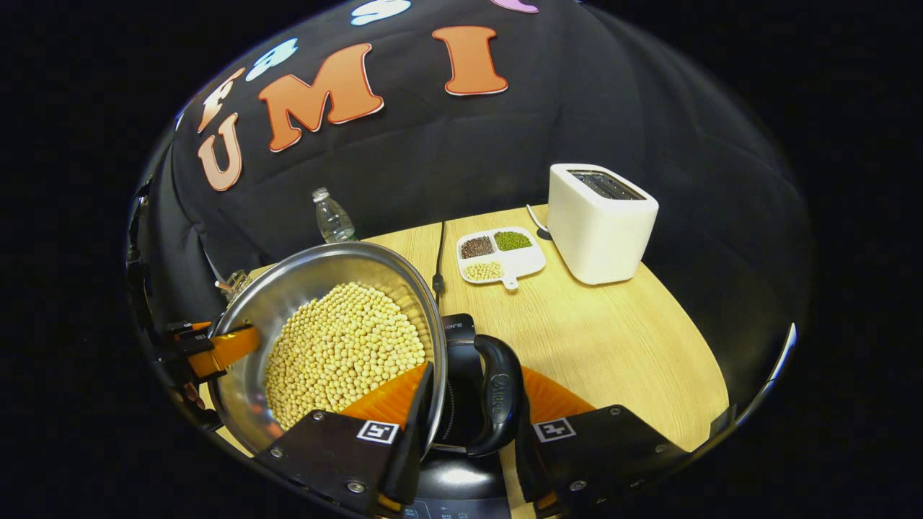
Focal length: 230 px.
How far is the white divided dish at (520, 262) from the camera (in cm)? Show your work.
Physical size: about 15.6 cm
Edge pixels: (458, 268), (542, 251)
Size in pixels = sqrt((542 - 458)^2 + (268 - 251)^2) = 86 px
Depth = focal length * physical size / size in pixels = 230 * 15.6 / 86 = 41.7 cm
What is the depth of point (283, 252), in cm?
61.6
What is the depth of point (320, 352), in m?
0.179
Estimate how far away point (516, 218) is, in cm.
54.2
